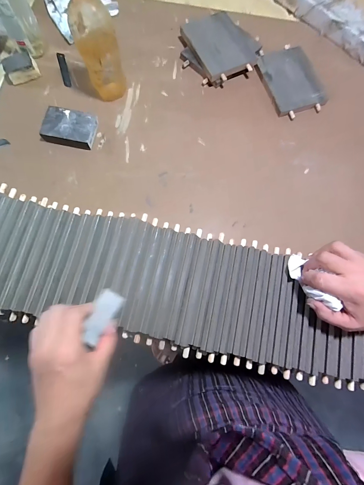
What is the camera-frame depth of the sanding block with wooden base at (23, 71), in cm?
53.4
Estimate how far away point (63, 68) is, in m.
0.560
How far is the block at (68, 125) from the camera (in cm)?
51.1
